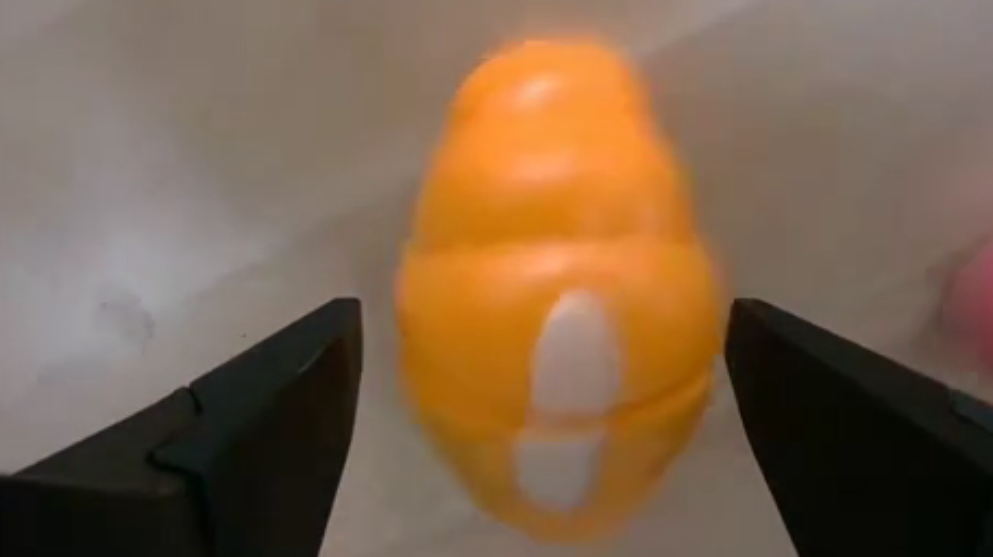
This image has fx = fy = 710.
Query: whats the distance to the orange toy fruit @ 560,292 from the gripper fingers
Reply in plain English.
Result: The distance separating the orange toy fruit @ 560,292 from the fingertips is 3.1 centimetres.
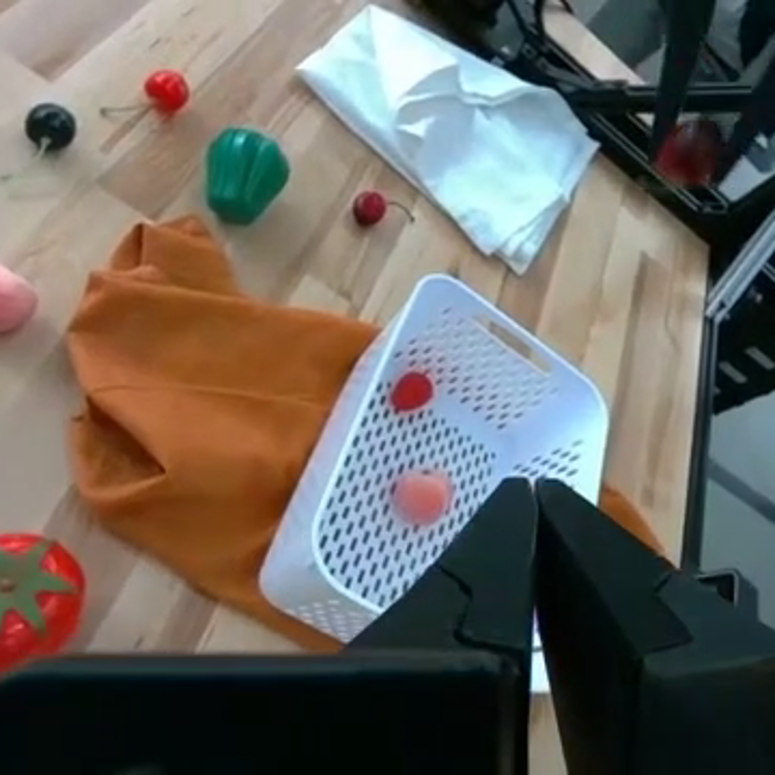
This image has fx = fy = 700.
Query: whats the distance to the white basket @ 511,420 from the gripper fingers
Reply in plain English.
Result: The distance separating the white basket @ 511,420 from the fingertips is 36.7 centimetres.
